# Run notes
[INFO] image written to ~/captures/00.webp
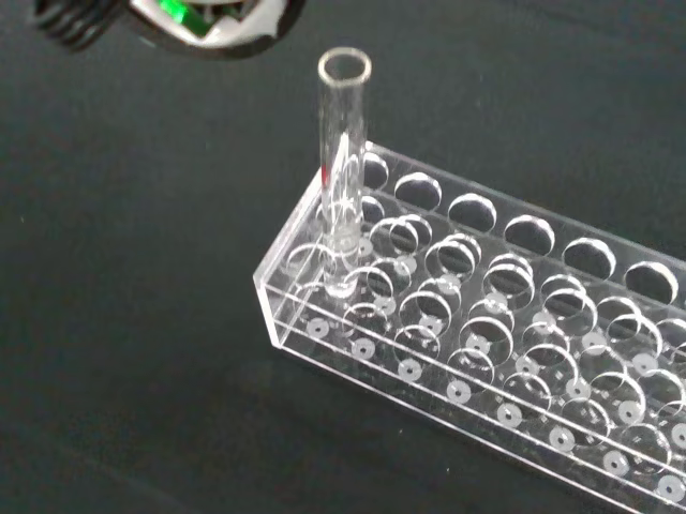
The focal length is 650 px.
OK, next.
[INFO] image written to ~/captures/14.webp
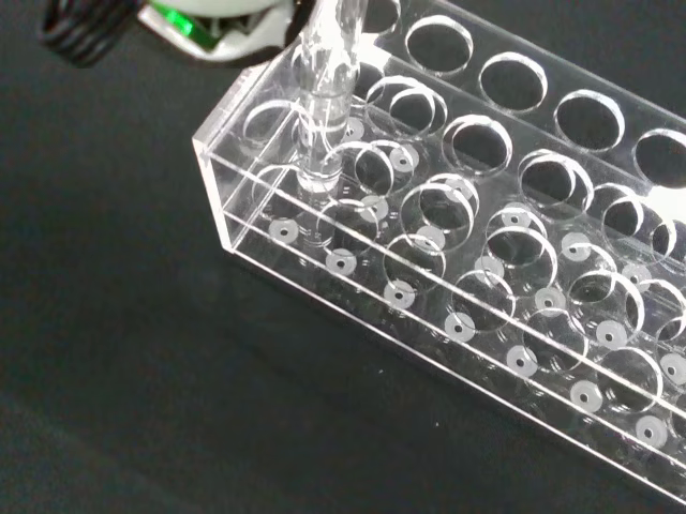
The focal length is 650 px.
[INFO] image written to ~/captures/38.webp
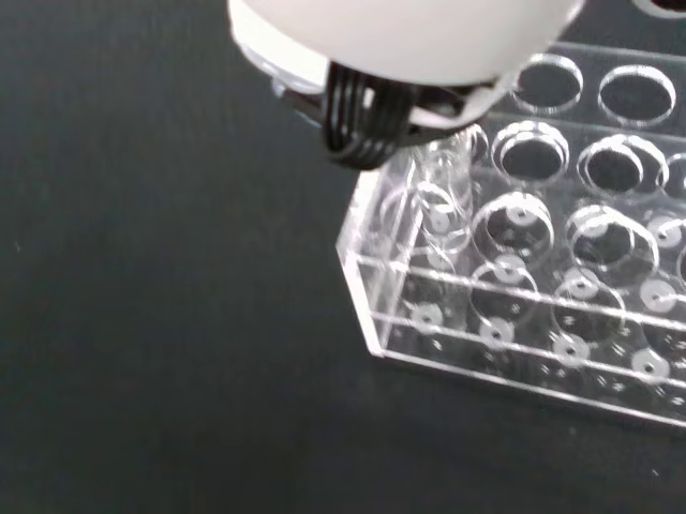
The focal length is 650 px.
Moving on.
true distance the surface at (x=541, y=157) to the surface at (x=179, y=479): 175 mm
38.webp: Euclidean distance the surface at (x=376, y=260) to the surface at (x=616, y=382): 95 mm
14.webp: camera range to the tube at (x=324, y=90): 182 mm
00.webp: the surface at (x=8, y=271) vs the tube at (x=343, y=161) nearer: the tube at (x=343, y=161)
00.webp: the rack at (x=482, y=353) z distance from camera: 301 mm
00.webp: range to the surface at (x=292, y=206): 348 mm
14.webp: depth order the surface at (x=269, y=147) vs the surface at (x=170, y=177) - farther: the surface at (x=170, y=177)
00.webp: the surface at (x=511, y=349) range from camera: 299 mm
